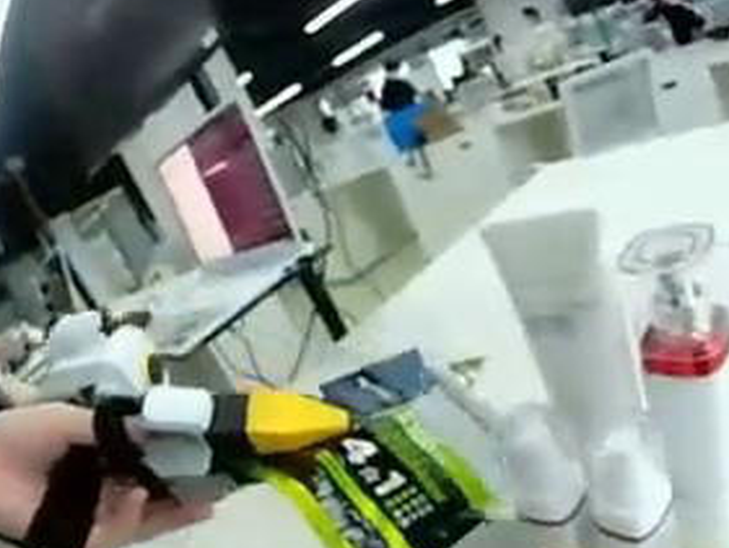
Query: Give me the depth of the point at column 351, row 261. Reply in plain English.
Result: Roughly 159.8in.
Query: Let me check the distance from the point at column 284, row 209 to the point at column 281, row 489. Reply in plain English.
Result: The distance is about 22.6in.
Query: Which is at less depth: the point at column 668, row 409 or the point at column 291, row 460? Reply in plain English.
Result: Should be the point at column 668, row 409.
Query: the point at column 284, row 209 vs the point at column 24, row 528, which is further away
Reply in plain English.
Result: The point at column 284, row 209 is further away.
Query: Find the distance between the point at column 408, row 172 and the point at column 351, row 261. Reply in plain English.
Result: The distance is about 41.2in.
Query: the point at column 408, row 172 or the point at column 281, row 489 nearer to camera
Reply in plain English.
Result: The point at column 281, row 489 is closest.
